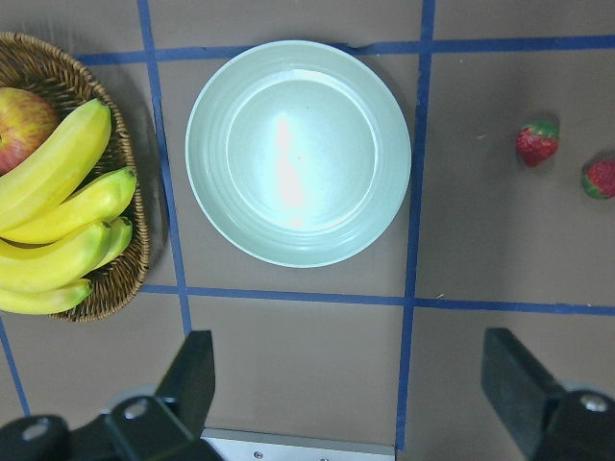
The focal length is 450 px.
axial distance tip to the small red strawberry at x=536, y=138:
21.4 cm
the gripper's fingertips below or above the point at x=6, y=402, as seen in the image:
above
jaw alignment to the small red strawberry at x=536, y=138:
15.7 cm right, 6.8 cm up
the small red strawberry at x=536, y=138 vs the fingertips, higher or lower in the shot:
higher
